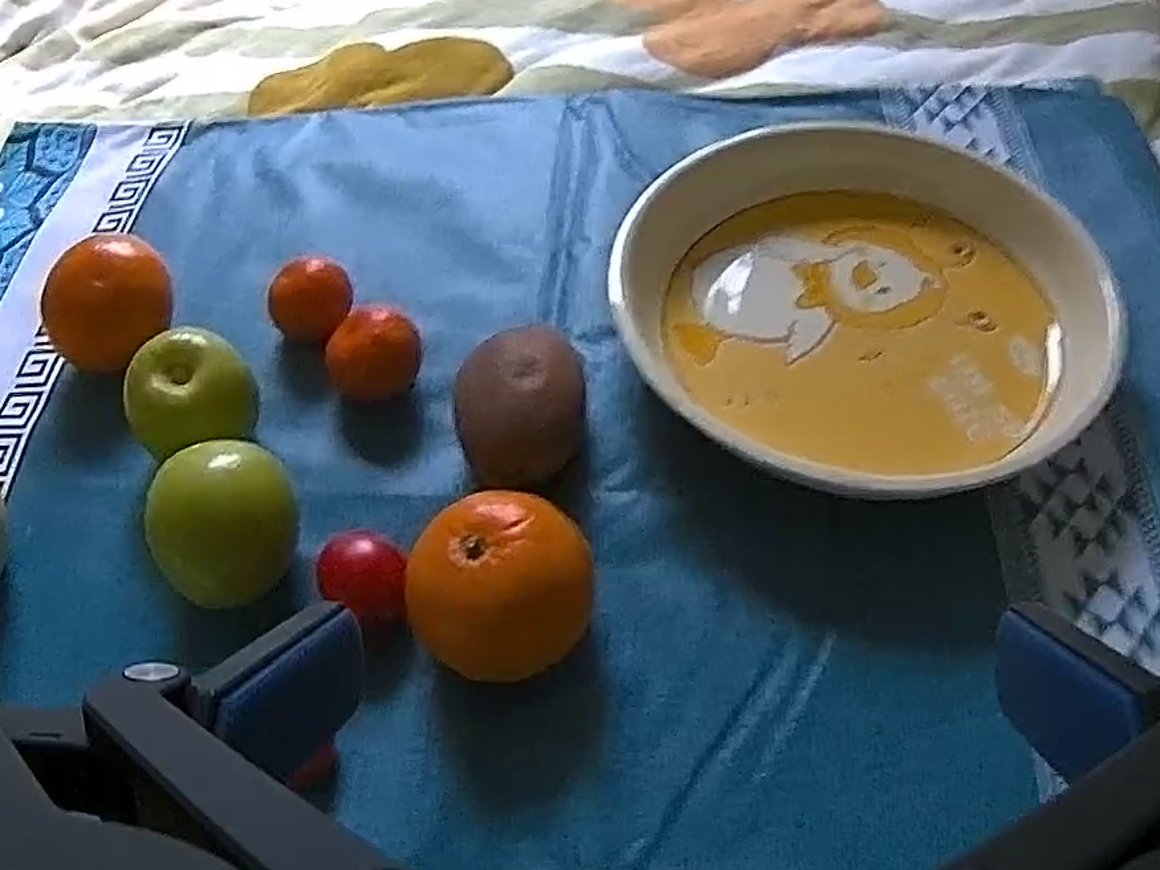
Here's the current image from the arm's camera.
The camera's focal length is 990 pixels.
If the camera pans right, will the oval yellow dish at <859, 307> drift toward the middle of the frame? yes
Would you need to add to the blue cloth at <778, 702>'s x-coordinate to reach the centre's x? no
